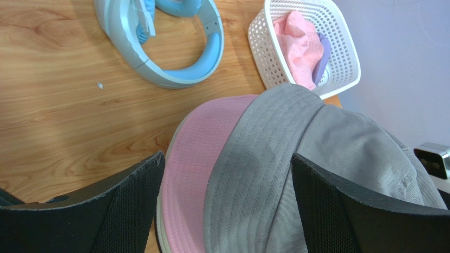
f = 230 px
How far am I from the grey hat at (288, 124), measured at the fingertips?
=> 7.2 cm
